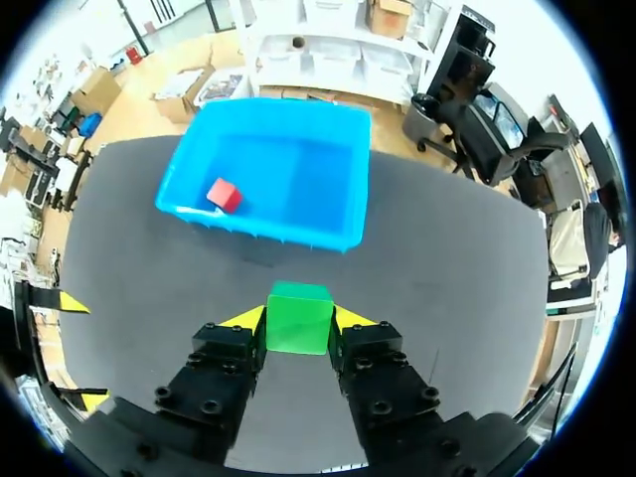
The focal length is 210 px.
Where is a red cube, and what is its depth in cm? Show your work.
Pixel: (225, 195)
Edges: (218, 207), (233, 184)
Apparent size = √((233 − 218)² + (207 − 184)²) = 27 px
True size ≈ 3.2 cm
Depth = focal length × true size / apparent size = 210 × 3.2 / 27 = 24.9 cm
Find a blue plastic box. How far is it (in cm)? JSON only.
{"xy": [260, 229], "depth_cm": 18.1}
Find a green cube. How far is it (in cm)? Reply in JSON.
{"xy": [300, 319], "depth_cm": 9.8}
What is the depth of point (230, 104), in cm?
23.1
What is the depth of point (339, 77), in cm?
102.0
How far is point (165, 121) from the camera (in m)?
1.21
